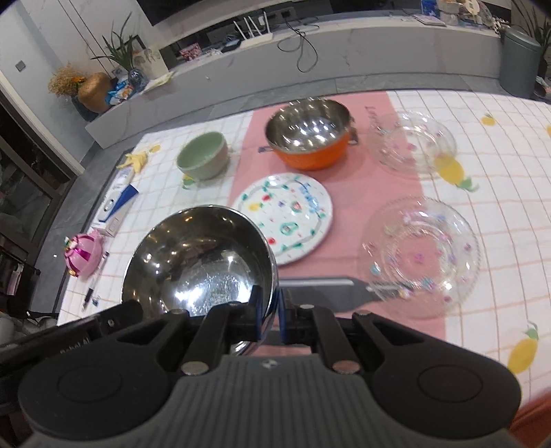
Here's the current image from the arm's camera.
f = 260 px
Operator: Of pixel (81, 73) and pixel (204, 178), which is a longer way from the camera?
Robot: pixel (81, 73)
Operator: Between pixel (102, 105) and pixel (272, 29), which is at greater depth?
Robot: pixel (102, 105)
Operator: Range to pixel (229, 191)? (in centimeters)
Robot: about 40.5 cm
Operator: Depth of pixel (215, 124) from the viewer? (in centimeters)
Robot: about 54.3 cm
Operator: How much distance separates the camera from pixel (187, 110)? (in centimeters)
Robot: about 153.2 cm
